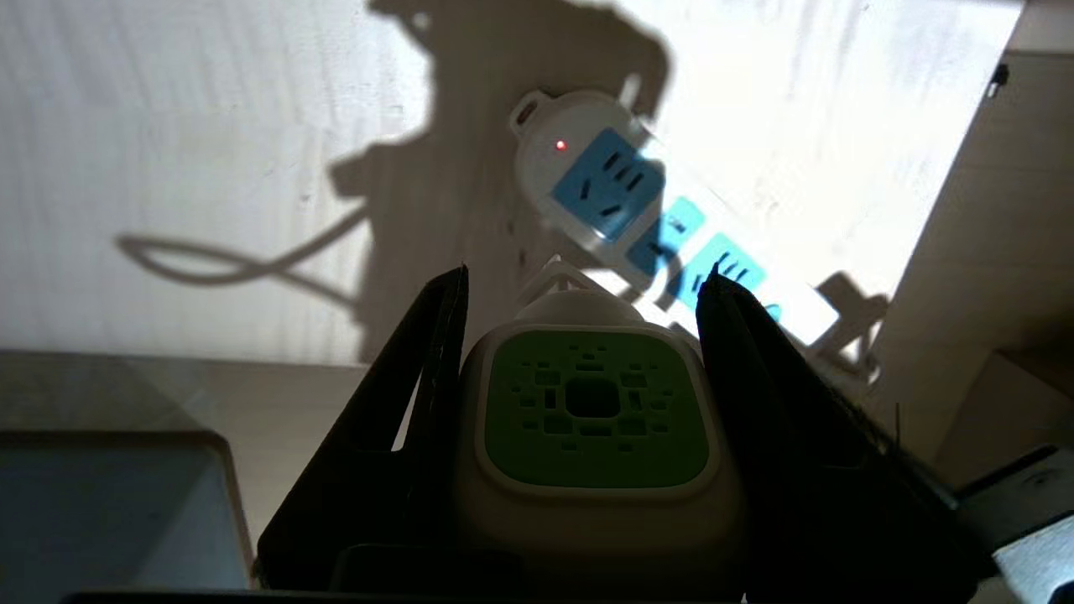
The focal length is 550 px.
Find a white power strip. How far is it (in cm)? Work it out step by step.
Location: (602, 181)
Endpoints: (618, 273), (702, 185)
Size in pixels = sqrt((702 - 618)**2 + (273 - 185)**2) = 122 px
Actual size ~ 5.1 cm
Distance = focal length * actual size / size in pixels = 550 * 5.1 / 122 = 23.0 cm
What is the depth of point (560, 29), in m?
0.227
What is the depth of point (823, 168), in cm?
26.5
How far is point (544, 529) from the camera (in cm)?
7.1
